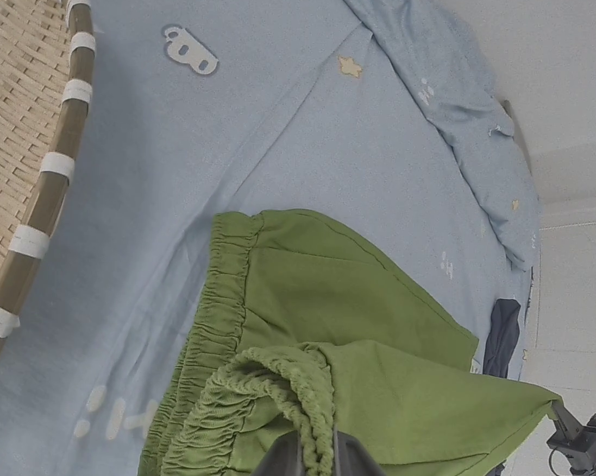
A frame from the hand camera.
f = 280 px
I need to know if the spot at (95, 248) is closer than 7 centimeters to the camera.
no
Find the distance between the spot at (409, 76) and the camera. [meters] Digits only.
0.397
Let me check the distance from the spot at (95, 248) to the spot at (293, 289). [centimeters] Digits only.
12.6
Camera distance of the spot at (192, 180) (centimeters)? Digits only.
18.0
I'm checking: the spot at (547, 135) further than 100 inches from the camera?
no
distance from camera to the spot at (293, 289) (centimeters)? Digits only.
19.5
